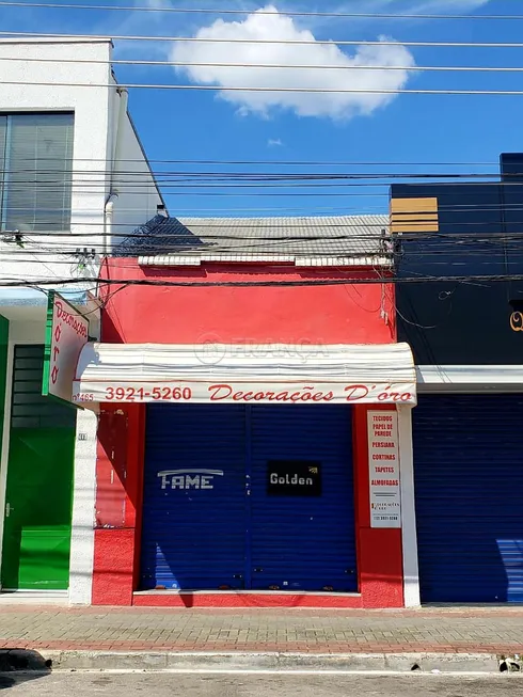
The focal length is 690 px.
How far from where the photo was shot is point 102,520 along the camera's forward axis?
1021cm

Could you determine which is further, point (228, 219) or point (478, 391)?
point (228, 219)

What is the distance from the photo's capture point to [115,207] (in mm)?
11383

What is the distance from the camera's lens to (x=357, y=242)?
460 inches

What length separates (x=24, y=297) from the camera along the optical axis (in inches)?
404

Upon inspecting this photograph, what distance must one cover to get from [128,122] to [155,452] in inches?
237

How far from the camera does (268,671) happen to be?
7.28m

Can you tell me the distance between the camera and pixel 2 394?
424 inches

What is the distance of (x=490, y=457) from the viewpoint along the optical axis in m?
10.7

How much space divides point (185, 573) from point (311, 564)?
1900mm

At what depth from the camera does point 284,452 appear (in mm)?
10758

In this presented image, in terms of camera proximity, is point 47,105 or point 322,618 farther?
point 47,105

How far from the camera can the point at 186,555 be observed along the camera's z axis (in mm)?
10477

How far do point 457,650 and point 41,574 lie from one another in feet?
20.8

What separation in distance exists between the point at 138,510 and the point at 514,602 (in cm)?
579

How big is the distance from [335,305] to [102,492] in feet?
14.8

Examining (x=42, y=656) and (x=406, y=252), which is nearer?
(x=42, y=656)

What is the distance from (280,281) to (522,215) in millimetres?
3888

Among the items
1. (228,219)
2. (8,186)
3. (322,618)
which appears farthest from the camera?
(228,219)

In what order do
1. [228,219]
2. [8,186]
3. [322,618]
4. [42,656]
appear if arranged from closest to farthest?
[42,656]
[322,618]
[8,186]
[228,219]

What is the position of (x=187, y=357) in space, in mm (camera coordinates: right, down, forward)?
(-1049, 121, 9789)

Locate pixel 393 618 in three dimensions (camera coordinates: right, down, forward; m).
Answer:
(1.78, 3.64, 9.34)

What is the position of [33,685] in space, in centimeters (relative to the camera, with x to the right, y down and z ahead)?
(-221, 327, 671)
